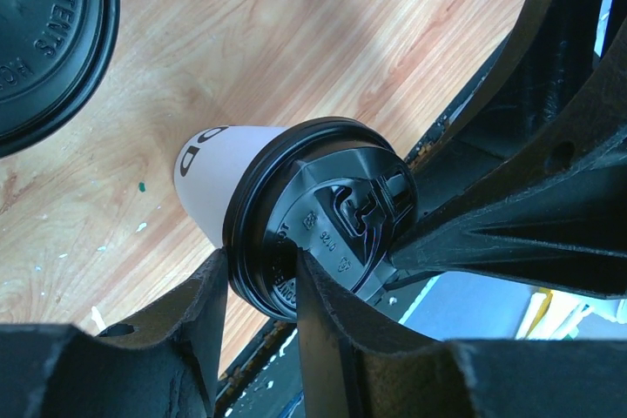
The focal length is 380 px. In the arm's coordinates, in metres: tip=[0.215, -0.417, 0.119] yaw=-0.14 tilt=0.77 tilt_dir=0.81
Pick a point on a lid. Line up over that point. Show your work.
Lid: pixel (326, 196)
Where the gripper would land: (261, 256)
Gap right in the image ≈ 0.024 m
Gap up in the image ≈ 0.024 m
Image right, in the arm's axes = (cos(yaw), sin(yaw)) = (cos(-0.14), sin(-0.14)) = (0.990, -0.140)
Image up, in the arm's axes = (-sin(yaw), cos(yaw)) = (0.140, 0.990)
Move = gap right × image right + gap up × image up = 0.024 × (0.990, -0.140) + 0.024 × (0.140, 0.990) = (0.027, 0.020) m
Target = tip + move = (0.215, -0.417) + (0.027, 0.020) = (0.242, -0.397) m
Length of the move = √(0.027² + 0.020²) = 0.034 m
Lined up before the move (within 0.02 m)? 0.034 ≥ 0.02, so no
